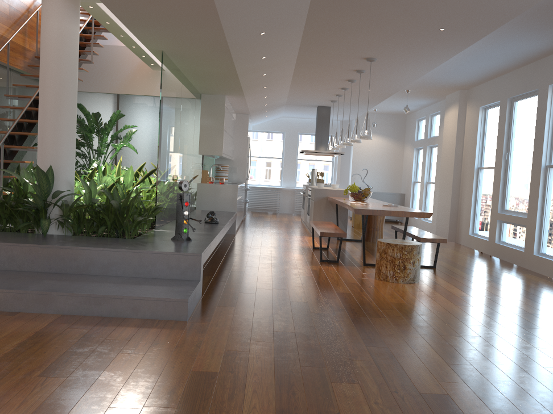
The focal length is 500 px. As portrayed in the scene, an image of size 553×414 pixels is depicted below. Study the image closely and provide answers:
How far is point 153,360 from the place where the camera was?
8.93 ft

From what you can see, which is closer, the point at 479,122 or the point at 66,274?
the point at 66,274

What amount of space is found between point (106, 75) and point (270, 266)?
5.12 metres

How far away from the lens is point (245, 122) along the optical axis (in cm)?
1072

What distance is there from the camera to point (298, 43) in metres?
5.66

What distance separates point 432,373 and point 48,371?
6.55 ft

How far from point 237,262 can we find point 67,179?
2.07 metres

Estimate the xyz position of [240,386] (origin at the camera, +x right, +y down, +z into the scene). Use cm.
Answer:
(-18, 87, 245)

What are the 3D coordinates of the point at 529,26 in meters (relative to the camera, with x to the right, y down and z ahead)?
(2.61, -1.86, 5.19)

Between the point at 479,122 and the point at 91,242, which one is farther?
the point at 479,122

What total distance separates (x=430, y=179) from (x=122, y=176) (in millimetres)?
7235

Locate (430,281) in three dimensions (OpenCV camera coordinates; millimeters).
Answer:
(1623, 789, 5306)

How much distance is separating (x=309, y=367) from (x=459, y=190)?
7056mm

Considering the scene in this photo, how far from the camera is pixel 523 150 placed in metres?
6.96

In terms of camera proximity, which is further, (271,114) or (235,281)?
(271,114)

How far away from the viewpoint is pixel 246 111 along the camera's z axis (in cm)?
1025

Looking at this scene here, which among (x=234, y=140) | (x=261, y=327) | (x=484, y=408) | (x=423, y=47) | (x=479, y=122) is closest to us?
(x=484, y=408)

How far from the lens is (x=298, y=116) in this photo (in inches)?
506

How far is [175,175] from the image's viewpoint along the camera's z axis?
6.40m

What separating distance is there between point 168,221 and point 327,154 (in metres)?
5.18

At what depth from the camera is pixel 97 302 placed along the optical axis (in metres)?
3.44

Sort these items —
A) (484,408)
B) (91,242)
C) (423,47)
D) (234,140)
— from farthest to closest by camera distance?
(234,140) > (423,47) > (91,242) > (484,408)

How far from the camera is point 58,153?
4601mm
